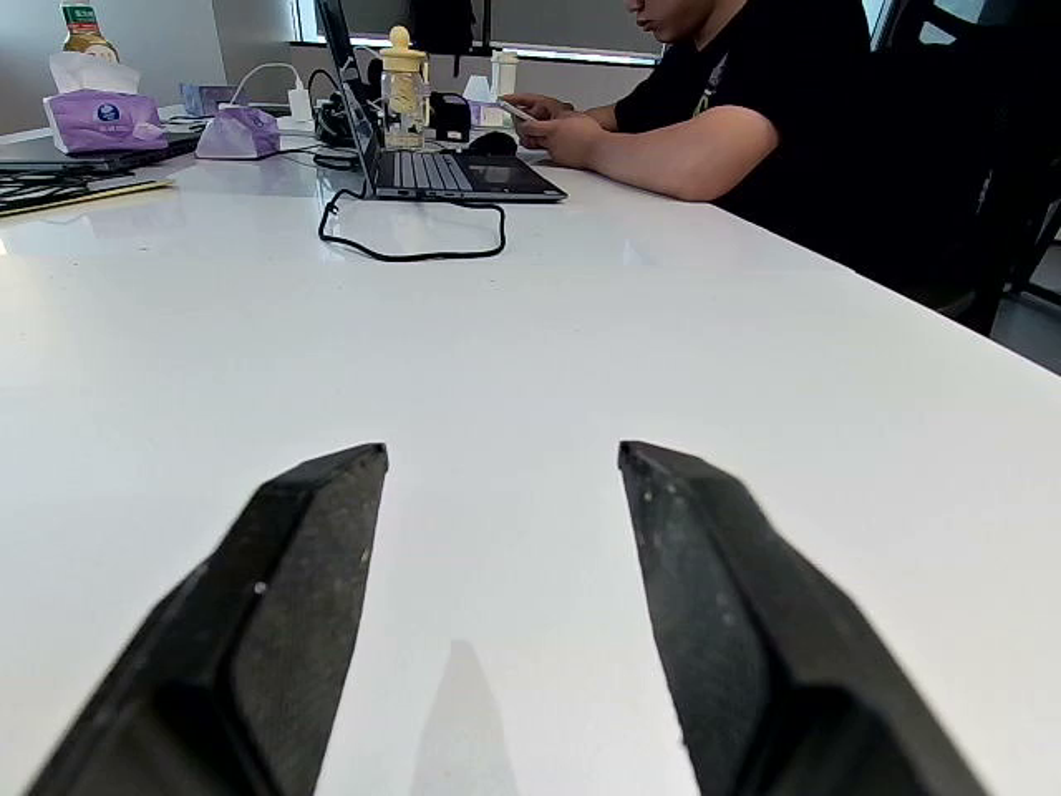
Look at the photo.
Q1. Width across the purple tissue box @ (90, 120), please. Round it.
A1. approximately 3 inches

